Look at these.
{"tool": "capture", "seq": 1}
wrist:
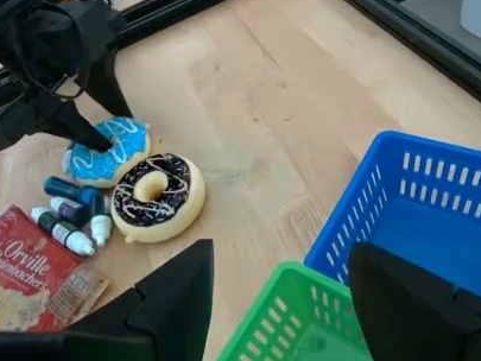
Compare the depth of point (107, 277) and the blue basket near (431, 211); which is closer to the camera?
The blue basket near (431, 211)
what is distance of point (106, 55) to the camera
361 mm
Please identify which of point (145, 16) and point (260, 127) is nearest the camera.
Point (260, 127)
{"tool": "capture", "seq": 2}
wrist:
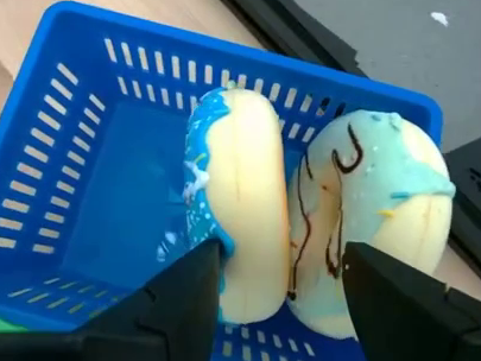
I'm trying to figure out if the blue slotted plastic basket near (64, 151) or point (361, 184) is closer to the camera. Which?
Point (361, 184)
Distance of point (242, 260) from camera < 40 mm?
No
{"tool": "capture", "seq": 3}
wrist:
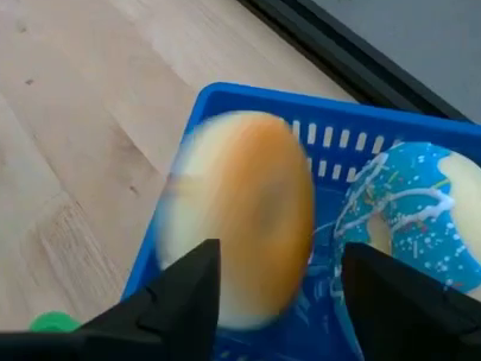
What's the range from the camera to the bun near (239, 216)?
124 mm
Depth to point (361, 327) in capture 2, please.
91 mm
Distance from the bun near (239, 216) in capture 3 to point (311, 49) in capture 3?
138 mm
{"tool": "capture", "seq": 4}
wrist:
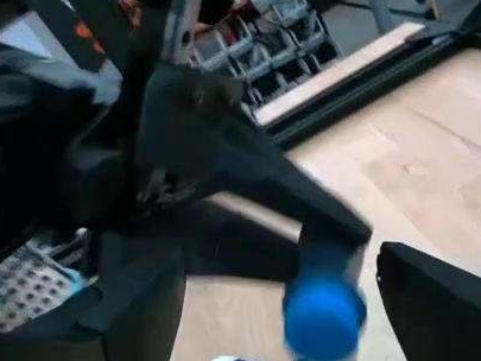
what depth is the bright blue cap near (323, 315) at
80 mm
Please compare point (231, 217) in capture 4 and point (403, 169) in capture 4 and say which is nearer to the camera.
Point (231, 217) in capture 4
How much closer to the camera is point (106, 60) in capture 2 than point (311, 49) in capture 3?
63 mm
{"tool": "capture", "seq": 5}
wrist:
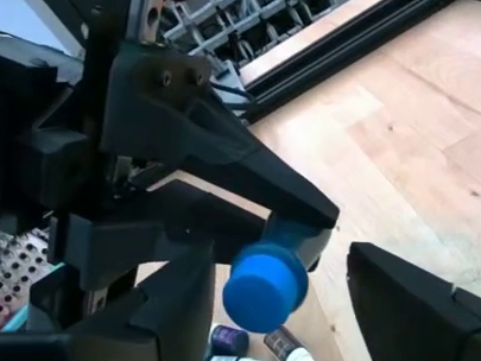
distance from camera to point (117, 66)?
106 mm
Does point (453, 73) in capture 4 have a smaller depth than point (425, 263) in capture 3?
No
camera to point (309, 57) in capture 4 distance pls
2098 mm
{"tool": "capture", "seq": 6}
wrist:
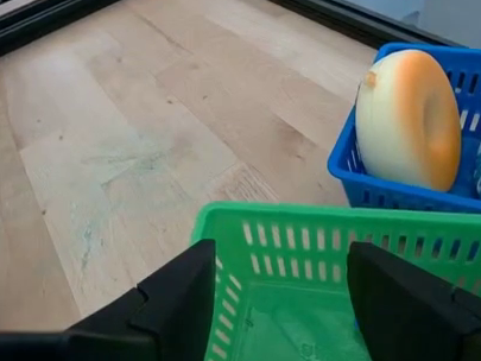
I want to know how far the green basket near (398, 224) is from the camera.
155 mm
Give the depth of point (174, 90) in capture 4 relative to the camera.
113 mm
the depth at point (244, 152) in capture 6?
283 mm
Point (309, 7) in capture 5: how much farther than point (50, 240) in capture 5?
1895 mm
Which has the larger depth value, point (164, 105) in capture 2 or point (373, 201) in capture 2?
Point (164, 105) in capture 2
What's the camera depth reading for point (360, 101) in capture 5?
415 mm
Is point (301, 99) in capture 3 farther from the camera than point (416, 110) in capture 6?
No
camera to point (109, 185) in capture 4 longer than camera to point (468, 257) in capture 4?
No
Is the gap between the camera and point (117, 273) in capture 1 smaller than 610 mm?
Yes
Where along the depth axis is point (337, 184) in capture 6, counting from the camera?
247 mm
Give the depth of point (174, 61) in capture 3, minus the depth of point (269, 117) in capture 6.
-63 mm
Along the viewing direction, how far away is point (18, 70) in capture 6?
448 mm
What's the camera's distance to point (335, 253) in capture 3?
150 mm
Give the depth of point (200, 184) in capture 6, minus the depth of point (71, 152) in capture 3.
48 mm
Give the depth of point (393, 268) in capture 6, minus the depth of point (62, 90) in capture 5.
-40 mm
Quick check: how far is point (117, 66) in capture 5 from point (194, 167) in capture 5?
37 mm
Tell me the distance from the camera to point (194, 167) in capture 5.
122 mm
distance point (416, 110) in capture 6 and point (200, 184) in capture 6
149 mm
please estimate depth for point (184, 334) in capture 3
67 mm
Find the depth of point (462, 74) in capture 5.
360 mm
